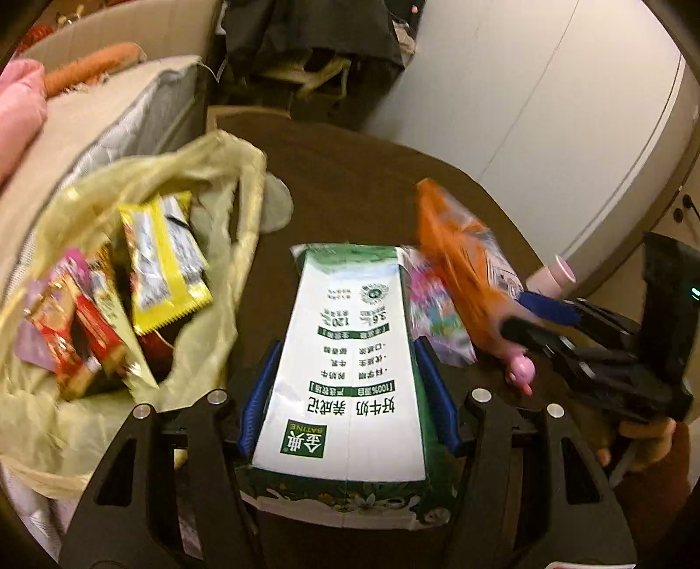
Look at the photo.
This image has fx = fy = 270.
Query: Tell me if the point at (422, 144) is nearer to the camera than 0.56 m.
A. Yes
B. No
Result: B. No
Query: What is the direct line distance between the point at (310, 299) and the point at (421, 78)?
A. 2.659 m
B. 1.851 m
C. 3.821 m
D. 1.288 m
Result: D. 1.288 m
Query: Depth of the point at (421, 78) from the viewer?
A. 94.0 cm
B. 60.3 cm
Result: A. 94.0 cm
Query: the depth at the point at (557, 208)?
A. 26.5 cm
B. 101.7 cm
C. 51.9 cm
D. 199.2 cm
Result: C. 51.9 cm
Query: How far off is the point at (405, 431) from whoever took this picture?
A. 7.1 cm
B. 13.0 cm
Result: A. 7.1 cm
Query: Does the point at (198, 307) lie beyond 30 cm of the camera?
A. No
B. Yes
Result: A. No
